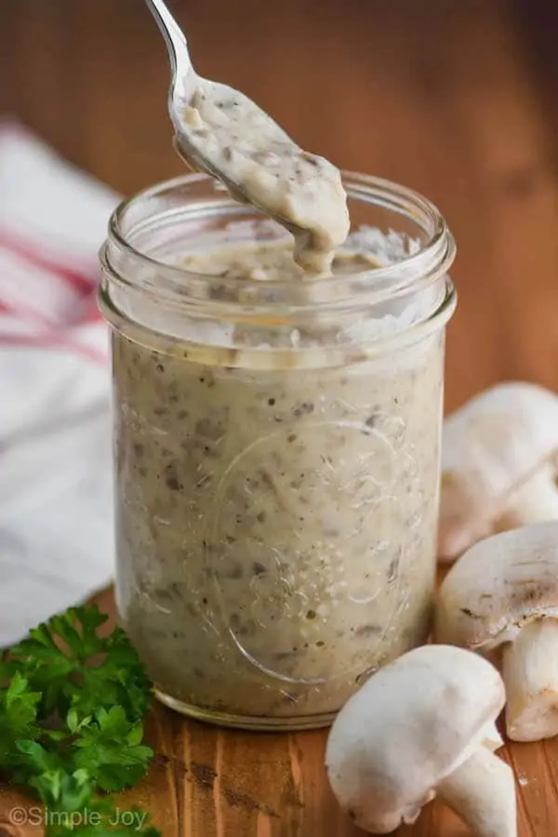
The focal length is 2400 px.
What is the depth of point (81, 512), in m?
0.61
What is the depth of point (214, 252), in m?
0.55
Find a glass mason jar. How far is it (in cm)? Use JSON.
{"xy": [275, 453], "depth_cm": 49.3}
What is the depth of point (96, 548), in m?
0.59
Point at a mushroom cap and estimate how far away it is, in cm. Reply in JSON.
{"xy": [409, 733], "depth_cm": 46.4}
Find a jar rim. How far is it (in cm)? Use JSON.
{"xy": [357, 188], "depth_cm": 54.5}
